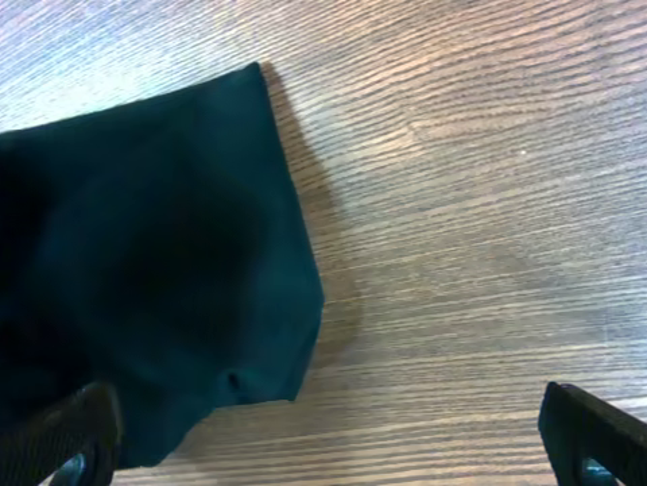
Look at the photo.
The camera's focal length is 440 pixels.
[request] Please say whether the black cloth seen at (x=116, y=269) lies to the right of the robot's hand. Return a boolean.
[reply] false
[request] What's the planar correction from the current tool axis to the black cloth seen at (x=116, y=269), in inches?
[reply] It's 4.1 inches left and 0.9 inches down in the gripper's frame.
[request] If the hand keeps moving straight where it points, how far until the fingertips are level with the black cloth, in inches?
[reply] The black cloth: 4.1 inches.
